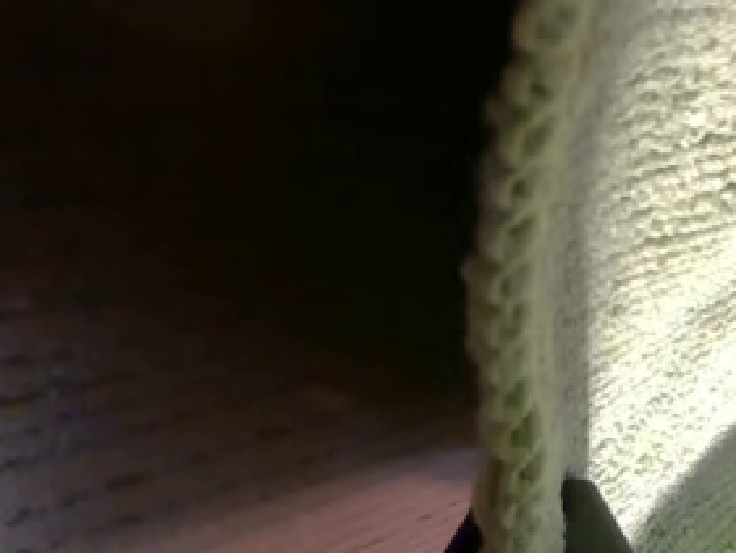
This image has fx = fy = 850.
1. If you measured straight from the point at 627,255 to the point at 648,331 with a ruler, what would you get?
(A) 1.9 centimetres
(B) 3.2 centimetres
(A)
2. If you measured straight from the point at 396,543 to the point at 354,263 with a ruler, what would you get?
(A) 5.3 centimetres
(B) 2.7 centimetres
(A)
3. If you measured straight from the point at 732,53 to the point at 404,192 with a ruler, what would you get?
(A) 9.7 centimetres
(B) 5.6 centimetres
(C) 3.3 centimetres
(C)
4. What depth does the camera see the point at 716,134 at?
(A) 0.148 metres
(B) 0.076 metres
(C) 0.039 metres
(B)
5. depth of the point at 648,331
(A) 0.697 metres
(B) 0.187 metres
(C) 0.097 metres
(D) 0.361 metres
(C)
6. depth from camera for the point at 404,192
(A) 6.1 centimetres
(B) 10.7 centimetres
(A)
